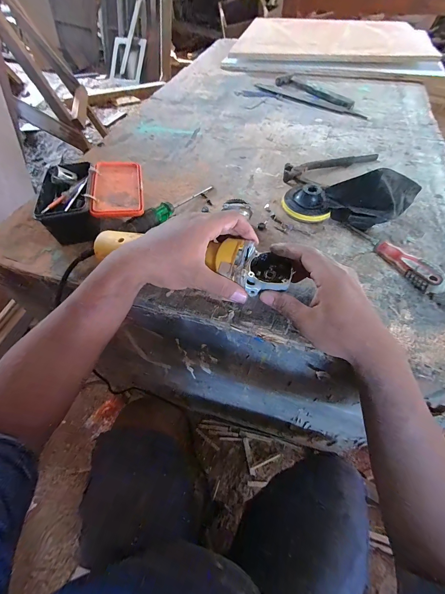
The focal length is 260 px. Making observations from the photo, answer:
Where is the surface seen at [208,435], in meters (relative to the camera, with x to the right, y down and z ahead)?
(-0.051, 0.482, 0.905)

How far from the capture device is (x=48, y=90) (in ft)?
4.416

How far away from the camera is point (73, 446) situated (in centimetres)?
91.2

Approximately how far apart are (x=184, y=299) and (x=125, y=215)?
166 millimetres

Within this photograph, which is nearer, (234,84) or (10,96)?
(234,84)

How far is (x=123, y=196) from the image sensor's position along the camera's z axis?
42.4 cm

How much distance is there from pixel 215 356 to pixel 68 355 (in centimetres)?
22.2

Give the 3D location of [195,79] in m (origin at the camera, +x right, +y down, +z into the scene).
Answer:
(-0.091, -0.745, 0.889)

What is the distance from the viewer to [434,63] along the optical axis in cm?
85.4

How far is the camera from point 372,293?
14.22 inches

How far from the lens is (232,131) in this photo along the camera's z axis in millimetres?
659

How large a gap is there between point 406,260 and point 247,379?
1.046 feet

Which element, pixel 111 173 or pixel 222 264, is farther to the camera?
pixel 111 173

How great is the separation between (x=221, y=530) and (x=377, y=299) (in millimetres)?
837

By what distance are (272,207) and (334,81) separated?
701 mm

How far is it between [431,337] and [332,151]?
1.544ft

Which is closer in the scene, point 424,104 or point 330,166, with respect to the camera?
point 330,166

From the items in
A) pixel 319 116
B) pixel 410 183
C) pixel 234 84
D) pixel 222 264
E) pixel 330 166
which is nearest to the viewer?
pixel 222 264

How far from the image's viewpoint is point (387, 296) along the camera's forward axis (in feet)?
1.168

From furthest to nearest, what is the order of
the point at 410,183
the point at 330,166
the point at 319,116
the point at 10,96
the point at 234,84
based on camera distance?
the point at 10,96
the point at 234,84
the point at 319,116
the point at 330,166
the point at 410,183

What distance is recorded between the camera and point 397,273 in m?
0.376

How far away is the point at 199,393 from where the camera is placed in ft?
2.165

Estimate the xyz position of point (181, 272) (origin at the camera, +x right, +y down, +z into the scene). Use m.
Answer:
(-0.044, -0.026, 0.281)
